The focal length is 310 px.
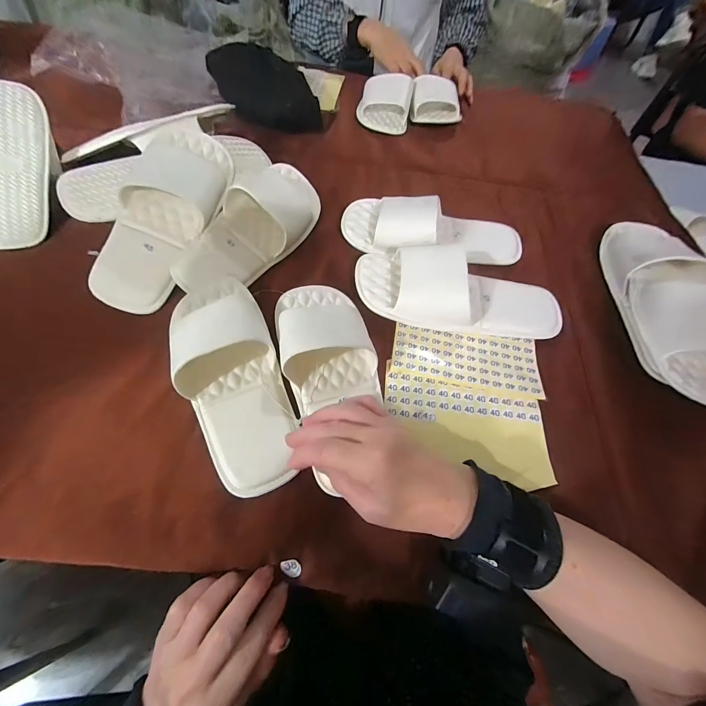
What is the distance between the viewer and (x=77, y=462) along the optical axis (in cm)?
28.1

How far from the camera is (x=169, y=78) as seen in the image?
0.596 meters

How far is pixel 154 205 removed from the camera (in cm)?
36.8

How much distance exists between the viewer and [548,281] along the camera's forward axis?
455 mm

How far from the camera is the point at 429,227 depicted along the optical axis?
39.3 centimetres

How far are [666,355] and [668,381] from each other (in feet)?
0.092

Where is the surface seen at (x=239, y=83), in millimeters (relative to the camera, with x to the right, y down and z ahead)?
(-207, -491, 562)

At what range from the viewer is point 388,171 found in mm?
542

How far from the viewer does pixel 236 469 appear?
0.272 metres

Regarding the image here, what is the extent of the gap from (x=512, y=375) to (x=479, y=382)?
4.3 cm

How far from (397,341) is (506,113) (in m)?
0.661

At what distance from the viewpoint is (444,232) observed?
17.73 inches

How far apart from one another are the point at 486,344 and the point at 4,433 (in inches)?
19.92

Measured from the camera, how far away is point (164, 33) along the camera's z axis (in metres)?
0.656

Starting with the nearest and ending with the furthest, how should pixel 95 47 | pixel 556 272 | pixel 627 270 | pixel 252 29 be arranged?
1. pixel 627 270
2. pixel 556 272
3. pixel 95 47
4. pixel 252 29

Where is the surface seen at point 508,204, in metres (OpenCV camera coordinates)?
(0.263, -0.251, 0.521)

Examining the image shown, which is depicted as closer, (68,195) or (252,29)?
(68,195)

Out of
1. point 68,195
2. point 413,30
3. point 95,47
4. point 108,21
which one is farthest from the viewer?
point 413,30

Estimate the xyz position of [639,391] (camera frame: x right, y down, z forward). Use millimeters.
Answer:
(324, 43, 349)

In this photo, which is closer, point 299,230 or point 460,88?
point 299,230

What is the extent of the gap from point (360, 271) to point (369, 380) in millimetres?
144

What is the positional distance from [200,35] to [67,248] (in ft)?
2.166

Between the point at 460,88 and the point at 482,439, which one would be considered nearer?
the point at 482,439
